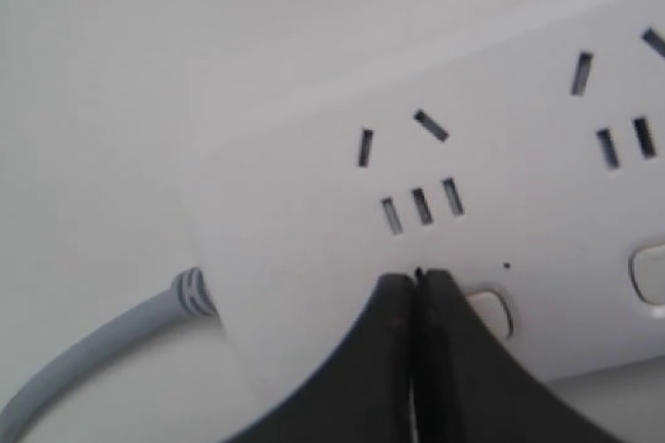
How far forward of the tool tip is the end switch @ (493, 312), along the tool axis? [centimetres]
1.0 centimeters
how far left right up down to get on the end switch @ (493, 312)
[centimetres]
1.7 centimeters right, 0.4 centimeters up
